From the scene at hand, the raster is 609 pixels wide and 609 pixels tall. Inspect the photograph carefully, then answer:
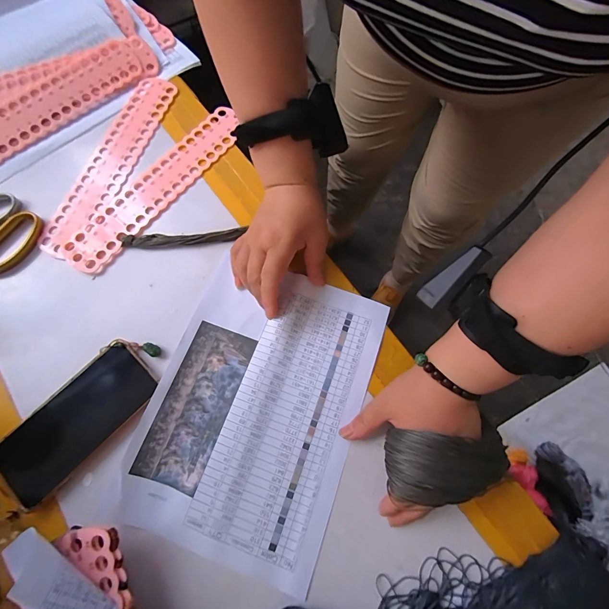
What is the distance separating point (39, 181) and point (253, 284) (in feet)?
1.09

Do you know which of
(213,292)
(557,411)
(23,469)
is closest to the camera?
(213,292)

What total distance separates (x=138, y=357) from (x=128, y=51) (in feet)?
1.46

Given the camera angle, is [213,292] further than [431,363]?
Yes

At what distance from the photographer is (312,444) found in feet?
1.11

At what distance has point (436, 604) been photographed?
0.29m

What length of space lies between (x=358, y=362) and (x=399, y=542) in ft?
0.57

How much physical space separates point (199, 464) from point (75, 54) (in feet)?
1.85

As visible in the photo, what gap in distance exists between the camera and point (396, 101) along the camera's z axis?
1.747 feet

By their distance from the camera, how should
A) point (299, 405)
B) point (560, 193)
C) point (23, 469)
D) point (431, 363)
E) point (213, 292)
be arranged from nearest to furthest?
1. point (431, 363)
2. point (299, 405)
3. point (213, 292)
4. point (23, 469)
5. point (560, 193)

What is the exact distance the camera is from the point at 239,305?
38.1cm

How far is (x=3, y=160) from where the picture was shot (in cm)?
42.9

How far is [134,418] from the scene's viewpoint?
13.17 inches

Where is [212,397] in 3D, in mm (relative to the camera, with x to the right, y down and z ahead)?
(-98, 99, 350)

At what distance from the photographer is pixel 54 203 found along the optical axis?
1.364 ft

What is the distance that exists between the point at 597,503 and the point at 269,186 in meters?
1.15

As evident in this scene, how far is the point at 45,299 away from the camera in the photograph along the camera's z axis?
386mm

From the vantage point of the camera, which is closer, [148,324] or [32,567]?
[32,567]

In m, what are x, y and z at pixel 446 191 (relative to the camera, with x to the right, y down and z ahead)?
(0.249, -0.198, 0.575)

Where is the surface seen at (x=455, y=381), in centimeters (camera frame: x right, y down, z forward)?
(13.6, 6.9, 29.7)

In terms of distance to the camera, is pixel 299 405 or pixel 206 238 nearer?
pixel 299 405

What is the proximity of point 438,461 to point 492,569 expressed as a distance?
13.7 cm

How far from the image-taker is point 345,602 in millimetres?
306
